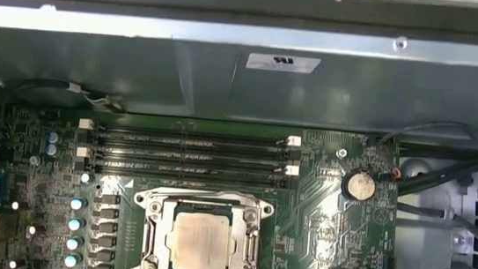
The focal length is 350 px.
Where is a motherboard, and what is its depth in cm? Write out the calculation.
Location: (145, 213)
Endpoints: (6, 245), (393, 263)
Apparent span = √((393 - 6)² + (263 - 245)²) = 387 px
True span ≈ 28.3 cm
Distance from the camera = focal length × true span / apparent span = 350 × 28.3 / 387 = 25.6 cm
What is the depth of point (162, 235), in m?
0.251
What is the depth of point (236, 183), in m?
0.256
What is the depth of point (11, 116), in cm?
26.3
